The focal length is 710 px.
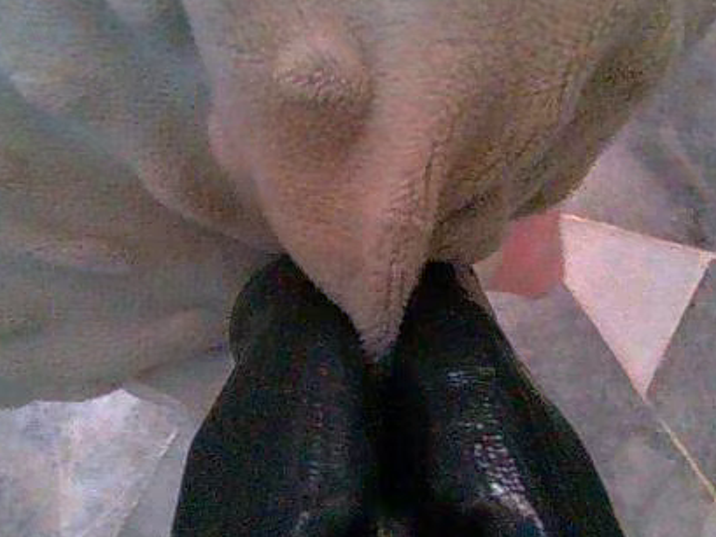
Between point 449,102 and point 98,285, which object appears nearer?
point 449,102

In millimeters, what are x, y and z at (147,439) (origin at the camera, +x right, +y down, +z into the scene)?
(-137, 111, 460)

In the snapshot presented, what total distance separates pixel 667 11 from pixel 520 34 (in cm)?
1.9

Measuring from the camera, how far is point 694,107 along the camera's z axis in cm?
52.0

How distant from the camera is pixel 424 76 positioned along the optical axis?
0.064 meters

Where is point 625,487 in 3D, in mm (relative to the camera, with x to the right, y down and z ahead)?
(166, 136, 466)

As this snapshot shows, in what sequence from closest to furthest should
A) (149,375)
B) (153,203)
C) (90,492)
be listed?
(153,203) < (149,375) < (90,492)

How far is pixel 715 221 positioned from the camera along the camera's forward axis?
1.651 feet

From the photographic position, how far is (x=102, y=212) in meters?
0.094

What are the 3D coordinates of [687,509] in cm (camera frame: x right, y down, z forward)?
(20.2, 14.8, 46.5)

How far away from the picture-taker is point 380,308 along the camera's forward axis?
6.9 centimetres

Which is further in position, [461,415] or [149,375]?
[149,375]

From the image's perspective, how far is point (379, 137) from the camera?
0.066 metres

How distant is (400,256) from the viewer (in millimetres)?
67

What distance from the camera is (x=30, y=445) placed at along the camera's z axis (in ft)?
1.485

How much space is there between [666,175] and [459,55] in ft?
1.611

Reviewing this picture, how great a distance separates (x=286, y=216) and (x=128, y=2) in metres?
0.028

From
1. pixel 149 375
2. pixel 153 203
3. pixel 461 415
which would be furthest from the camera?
pixel 149 375

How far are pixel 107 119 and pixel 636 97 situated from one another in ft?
0.196

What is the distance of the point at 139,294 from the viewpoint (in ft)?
0.355

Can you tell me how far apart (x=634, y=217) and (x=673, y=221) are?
26mm

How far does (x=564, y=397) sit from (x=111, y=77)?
442mm

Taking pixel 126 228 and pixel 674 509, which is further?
pixel 674 509
